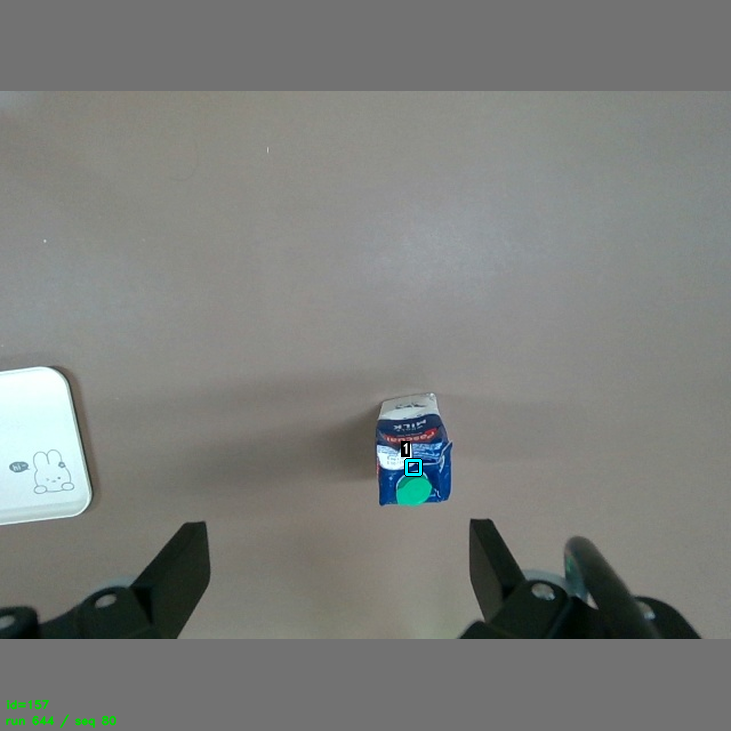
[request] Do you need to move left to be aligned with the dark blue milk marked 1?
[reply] nope
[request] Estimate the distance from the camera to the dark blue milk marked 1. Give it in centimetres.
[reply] 41.1 cm
